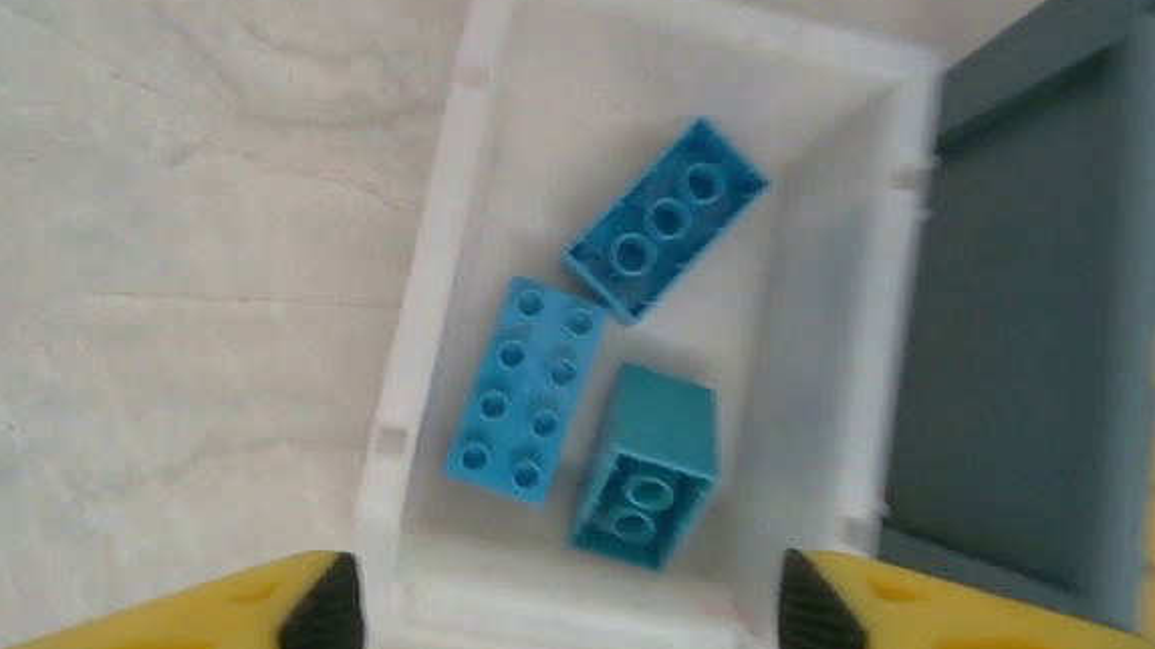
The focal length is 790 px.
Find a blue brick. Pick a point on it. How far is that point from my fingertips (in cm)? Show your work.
Where the fingertips would meet: pixel (571, 594), depth ~ 9.3 cm
Blue brick: pixel (700, 186), depth ~ 25.0 cm
Ahead = object depth - fingertip depth = 25.0 - 9.3 = 15.7 cm
Right of the fingertips ~ 4.2 cm
Down from the fingertips ~ -6.9 cm
Straight-line distance = sqrt(ahead**2 + right**2 + down**2) = sqrt(15.7**2 + 4.2**2 + (-6.9)**2) = 17.7 cm
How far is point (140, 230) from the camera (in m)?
0.253
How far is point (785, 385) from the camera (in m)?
0.229
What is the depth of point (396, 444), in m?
0.180
